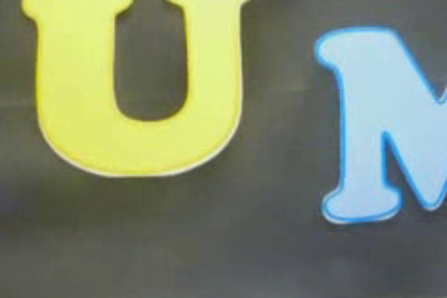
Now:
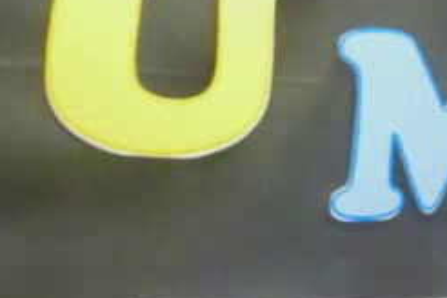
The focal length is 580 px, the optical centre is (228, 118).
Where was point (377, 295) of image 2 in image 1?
[380, 295]
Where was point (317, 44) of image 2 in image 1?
[297, 51]
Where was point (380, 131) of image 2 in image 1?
[369, 131]
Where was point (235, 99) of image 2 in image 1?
[209, 115]
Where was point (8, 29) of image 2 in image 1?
[8, 73]
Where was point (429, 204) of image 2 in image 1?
[432, 200]
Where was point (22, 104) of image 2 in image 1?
[27, 138]
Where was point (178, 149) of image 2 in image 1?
[161, 167]
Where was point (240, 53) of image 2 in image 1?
[210, 71]
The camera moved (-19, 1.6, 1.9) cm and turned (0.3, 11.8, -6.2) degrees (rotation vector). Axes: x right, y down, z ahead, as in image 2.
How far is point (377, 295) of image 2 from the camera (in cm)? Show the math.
Same point in image 1: (380, 295)
Lens distortion: too large to triangulate
Depth by eye: about 81.9 cm
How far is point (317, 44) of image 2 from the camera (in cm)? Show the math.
Same point in image 1: (297, 51)
Lens distortion: too large to triangulate
Depth by eye: about 81.2 cm
